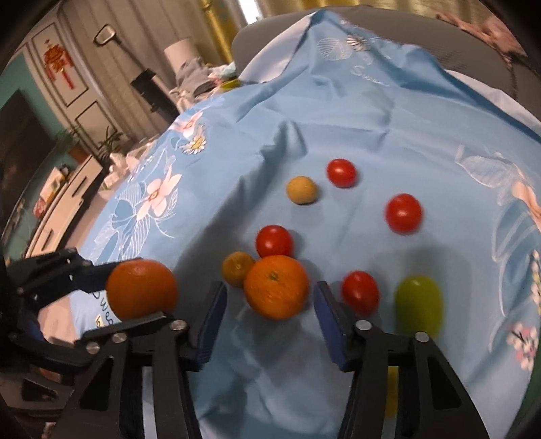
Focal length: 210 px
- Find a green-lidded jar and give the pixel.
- I can't tell, because I don't see any green-lidded jar.
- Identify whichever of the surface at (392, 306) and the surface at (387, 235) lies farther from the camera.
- The surface at (387, 235).
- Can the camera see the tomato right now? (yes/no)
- Yes.
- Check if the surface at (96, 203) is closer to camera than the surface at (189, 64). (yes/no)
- No.
